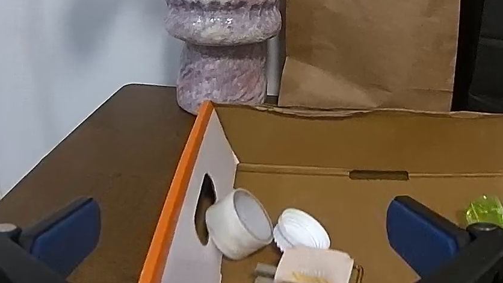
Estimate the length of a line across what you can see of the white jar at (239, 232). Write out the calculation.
Real span ~ 4.4 cm
Edge pixels: (220, 198), (252, 254)
Span in pixels = sqrt((252 - 220)**2 + (254 - 198)**2) = 64 px
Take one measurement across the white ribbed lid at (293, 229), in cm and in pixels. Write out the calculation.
Real span ~ 3.6 cm
Edge pixels: (273, 231), (324, 227)
Span in pixels = sqrt((324 - 273)**2 + (231 - 227)**2) = 51 px
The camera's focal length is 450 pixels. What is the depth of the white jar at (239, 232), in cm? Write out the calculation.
Distance from the camera = focal length * real span / span in pixels = 450 * 4.4 / 64 = 30.9 cm
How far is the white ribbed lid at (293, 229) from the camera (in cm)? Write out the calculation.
Distance from the camera = focal length * real span / span in pixels = 450 * 3.6 / 51 = 31.8 cm
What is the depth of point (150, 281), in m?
0.194
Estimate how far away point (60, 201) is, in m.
0.363
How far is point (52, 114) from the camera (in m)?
0.714
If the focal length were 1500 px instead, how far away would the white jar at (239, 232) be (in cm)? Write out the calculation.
Distance from the camera = focal length * real span / span in pixels = 1500 * 4.4 / 64 = 103.1 cm
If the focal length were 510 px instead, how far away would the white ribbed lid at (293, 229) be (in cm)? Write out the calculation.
Distance from the camera = focal length * real span / span in pixels = 510 * 3.6 / 51 = 36.0 cm
